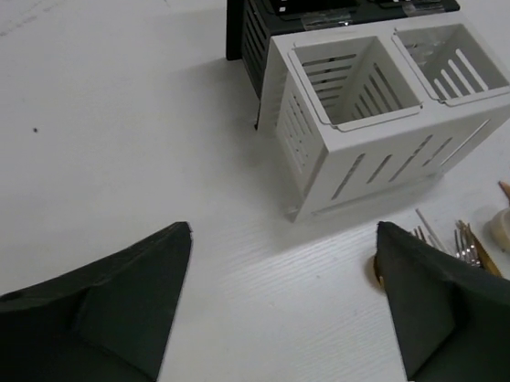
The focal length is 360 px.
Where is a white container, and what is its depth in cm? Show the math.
Pixel: (375, 107)
Edges: (269, 132), (498, 60)
Size in the image = √((498 − 269)² + (132 − 60)²) = 240 px
Physical size ≈ 21.6 cm
Depth = focal length × physical size / size in the image = 360 × 21.6 / 240 = 32.4 cm
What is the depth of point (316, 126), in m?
0.236
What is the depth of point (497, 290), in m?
0.075
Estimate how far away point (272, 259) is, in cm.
32.5
